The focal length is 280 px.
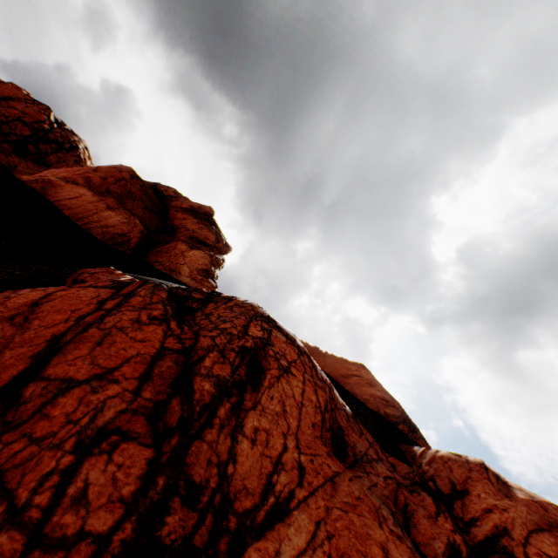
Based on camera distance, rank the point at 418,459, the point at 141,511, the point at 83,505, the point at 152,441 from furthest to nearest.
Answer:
the point at 418,459 > the point at 152,441 > the point at 141,511 > the point at 83,505

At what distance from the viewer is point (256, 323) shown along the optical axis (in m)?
4.88

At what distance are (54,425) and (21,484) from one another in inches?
20.5

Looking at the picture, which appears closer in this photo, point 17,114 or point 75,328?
point 75,328

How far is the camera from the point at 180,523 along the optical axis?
266 centimetres

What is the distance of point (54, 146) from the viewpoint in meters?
29.4

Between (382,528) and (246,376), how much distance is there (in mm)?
2459

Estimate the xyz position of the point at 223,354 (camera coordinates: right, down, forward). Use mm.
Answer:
(-789, 1074, 3975)

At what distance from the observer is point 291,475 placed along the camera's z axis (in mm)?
3502

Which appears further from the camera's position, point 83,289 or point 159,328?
point 83,289

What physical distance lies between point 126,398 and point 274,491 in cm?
203

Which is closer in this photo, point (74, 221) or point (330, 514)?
point (330, 514)

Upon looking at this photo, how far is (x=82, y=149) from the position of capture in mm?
32438

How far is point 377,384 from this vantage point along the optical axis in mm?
8453

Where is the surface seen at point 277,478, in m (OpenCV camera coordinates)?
(-0.02, 2.44, 3.42)

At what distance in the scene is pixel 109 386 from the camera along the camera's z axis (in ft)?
10.2

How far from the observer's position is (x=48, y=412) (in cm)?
283

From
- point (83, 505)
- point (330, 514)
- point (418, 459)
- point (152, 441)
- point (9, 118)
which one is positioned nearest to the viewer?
point (83, 505)

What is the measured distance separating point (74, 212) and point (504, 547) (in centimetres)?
1947

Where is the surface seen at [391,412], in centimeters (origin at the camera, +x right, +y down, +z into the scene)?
(326, 389, 811)

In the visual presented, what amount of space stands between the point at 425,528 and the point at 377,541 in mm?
1330

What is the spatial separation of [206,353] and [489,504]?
4.92m

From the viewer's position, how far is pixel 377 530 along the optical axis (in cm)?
333
